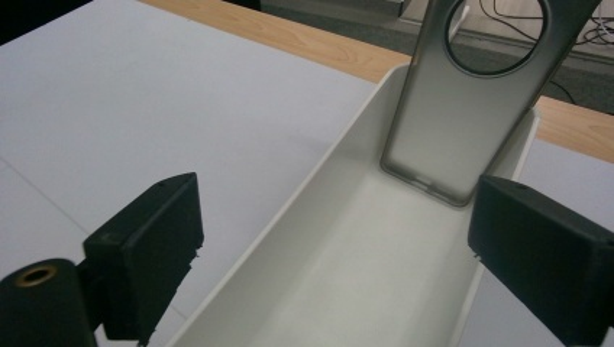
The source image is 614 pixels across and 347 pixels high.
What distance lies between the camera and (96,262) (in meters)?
0.060

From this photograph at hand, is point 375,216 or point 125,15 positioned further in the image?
point 125,15

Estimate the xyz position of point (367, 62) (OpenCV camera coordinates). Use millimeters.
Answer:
(82, -149, 423)

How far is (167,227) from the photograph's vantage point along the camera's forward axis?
7.4 centimetres

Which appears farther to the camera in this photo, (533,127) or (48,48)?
(48,48)

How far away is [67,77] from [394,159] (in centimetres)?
42.3

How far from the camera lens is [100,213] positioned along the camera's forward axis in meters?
0.281

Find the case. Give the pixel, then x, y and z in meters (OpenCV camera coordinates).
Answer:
[465,122], at (0.113, -0.036, 0.222)

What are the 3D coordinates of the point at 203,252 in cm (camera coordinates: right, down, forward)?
(-8.3, 6.4, 25.4)

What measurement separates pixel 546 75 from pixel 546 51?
0.046 feet

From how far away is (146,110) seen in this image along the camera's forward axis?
0.358m

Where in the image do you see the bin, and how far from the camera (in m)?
(290, 217), 0.178 m

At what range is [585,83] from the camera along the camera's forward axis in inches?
50.38

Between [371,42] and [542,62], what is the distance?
1.504 m

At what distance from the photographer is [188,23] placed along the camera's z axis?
0.470 m

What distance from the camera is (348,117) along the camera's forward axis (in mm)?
335

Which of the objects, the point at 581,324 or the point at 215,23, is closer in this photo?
the point at 581,324

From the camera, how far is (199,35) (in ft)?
1.470

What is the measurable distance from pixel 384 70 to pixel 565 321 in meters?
0.386
